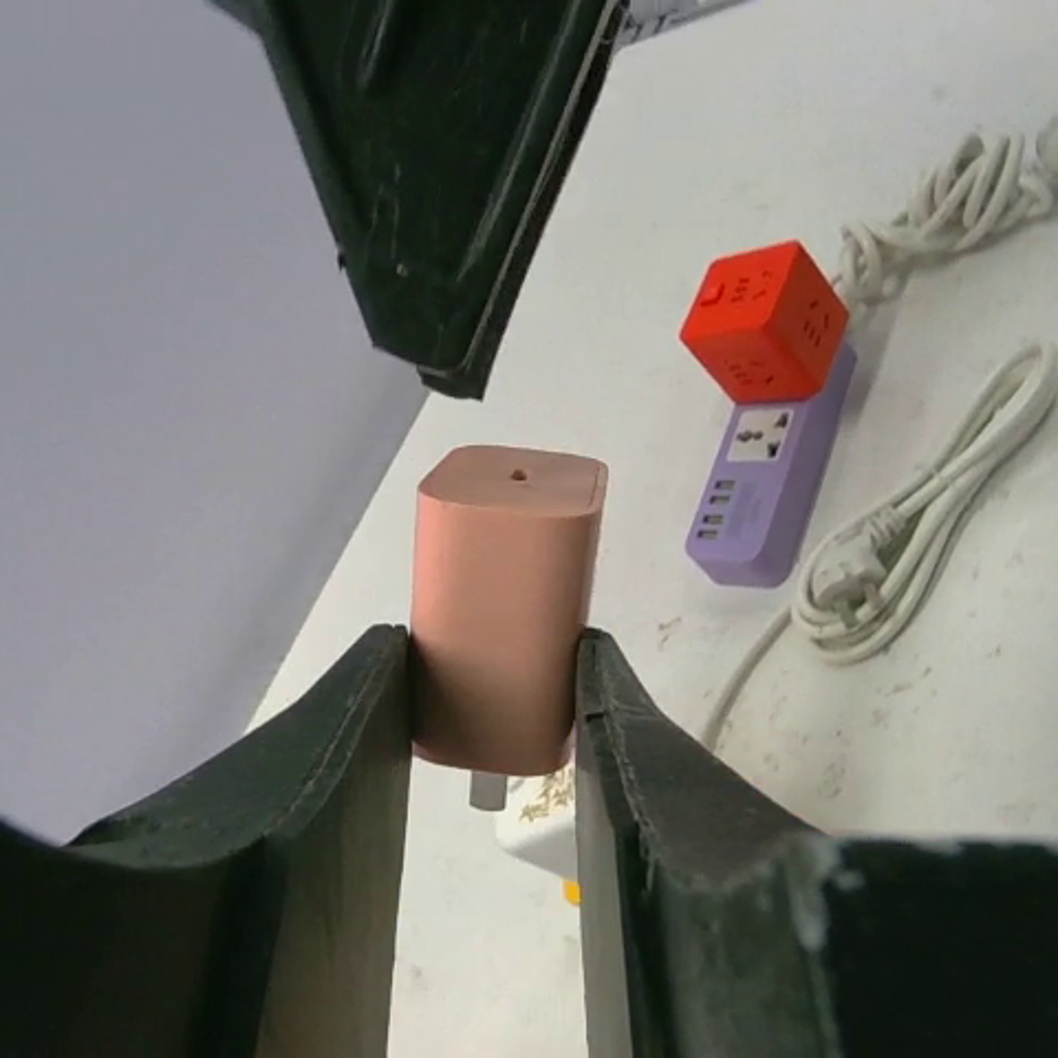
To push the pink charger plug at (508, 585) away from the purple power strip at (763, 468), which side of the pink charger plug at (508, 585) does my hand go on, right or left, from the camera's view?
right

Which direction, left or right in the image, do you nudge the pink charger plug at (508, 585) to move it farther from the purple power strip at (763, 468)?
left

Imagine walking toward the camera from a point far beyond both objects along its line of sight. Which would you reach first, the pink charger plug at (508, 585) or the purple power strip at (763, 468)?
the purple power strip

